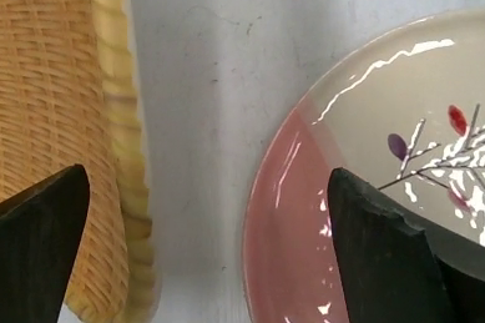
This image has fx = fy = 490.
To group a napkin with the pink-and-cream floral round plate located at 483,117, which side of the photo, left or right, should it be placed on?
Right

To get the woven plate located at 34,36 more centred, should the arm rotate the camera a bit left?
Yes

